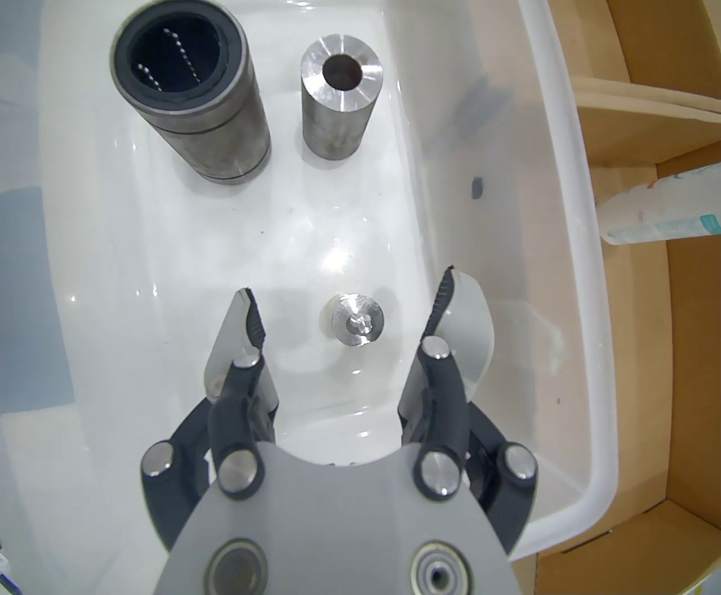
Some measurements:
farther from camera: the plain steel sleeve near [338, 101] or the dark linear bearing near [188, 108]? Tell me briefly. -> The plain steel sleeve is the more distant one.
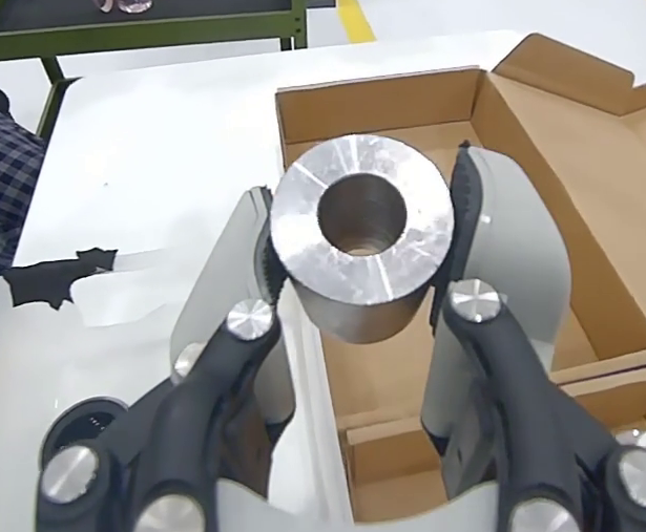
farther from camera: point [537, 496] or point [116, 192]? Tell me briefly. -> Point [116, 192] is the more distant one.
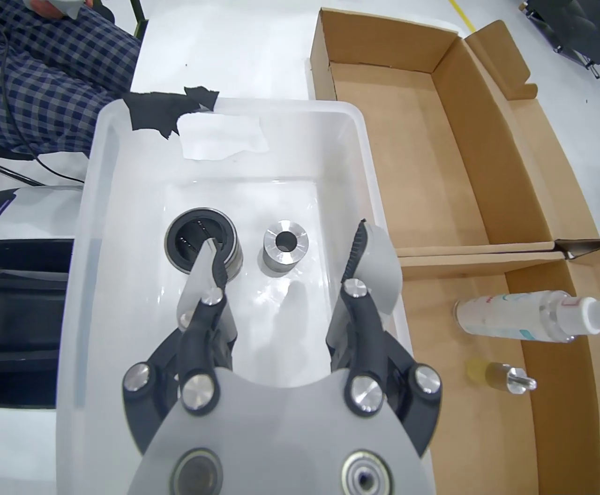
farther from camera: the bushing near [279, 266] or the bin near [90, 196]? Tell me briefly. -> The bushing is the more distant one.
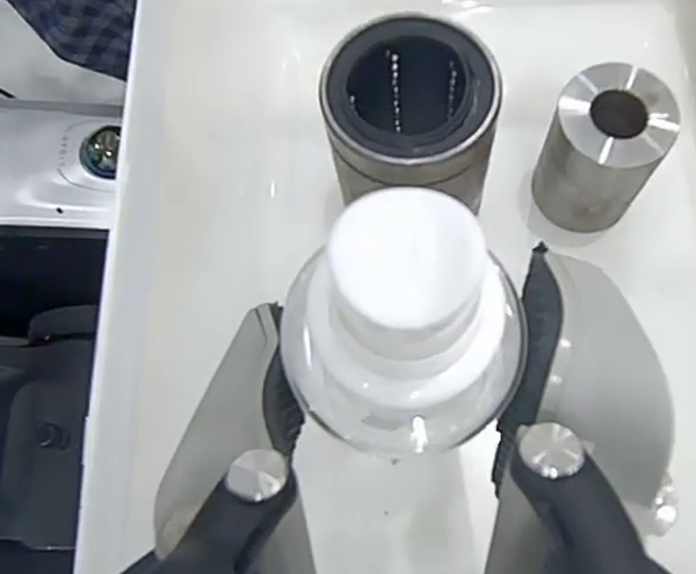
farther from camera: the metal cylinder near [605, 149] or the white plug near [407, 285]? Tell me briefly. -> The metal cylinder is the more distant one.
